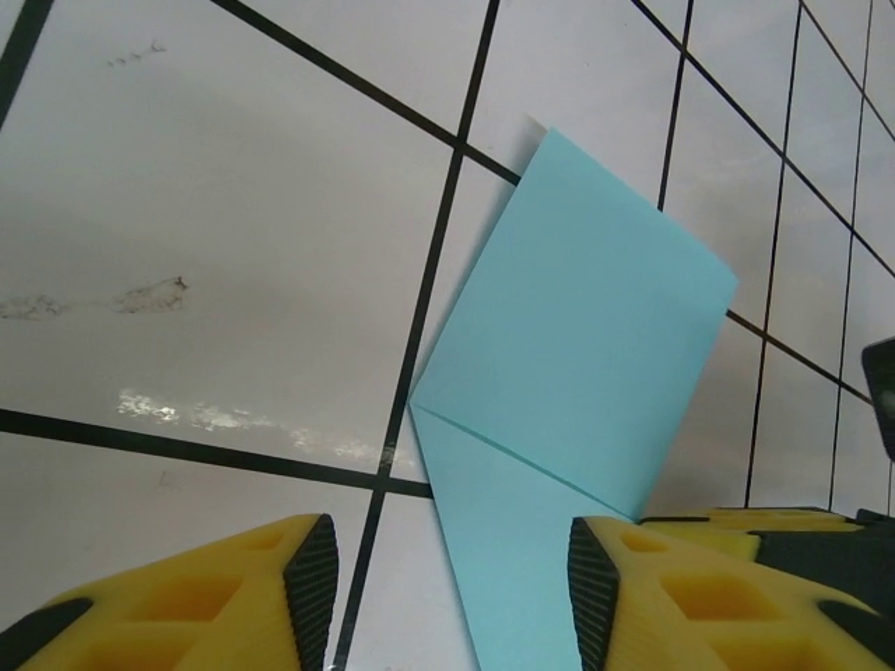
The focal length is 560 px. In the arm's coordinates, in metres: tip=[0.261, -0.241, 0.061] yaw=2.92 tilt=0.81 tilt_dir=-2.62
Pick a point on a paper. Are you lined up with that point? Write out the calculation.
Paper: at (551, 397)
Going straight down, the gripper lands at: (318, 486)
Error right in the image: about 0.082 m
Error up in the image: about 0.019 m
Image right, in the arm's axes = (cos(yaw), sin(yaw)) = (cos(2.92), sin(2.92)) = (-0.976, 0.220)
Image up, in the arm's axes = (-sin(yaw), cos(yaw)) = (-0.220, -0.976)
Move = error right * image right + error up * image up = 0.082 * (-0.976, 0.220) + 0.019 * (-0.220, -0.976) = (-0.084, -0.001) m
New position = tip + move = (0.261, -0.241) + (-0.084, -0.001) = (0.177, -0.242) m
Length of the move = sqrt((-0.084)^2 + (-0.001)^2) = 0.084 m
Lined up (within 0.02 m)? 0.084 >= 0.02, so no
